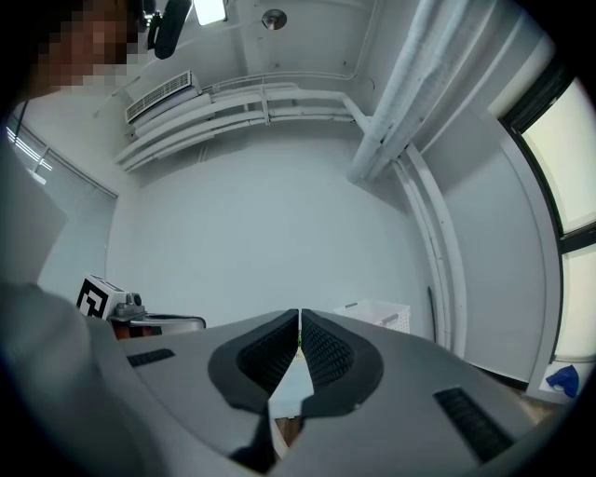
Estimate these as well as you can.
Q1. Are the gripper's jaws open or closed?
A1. Closed, or very nearly so

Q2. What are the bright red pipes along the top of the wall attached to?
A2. The pipes are white, not red; they run along the wall near the ceiling.

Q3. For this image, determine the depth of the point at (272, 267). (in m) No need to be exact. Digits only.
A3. 1.1

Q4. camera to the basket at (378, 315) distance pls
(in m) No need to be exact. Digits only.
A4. 0.7

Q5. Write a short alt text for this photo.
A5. Wide-angle gripper view of a white room with ceiling pipes

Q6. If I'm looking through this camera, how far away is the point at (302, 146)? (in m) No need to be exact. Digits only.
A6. 1.5

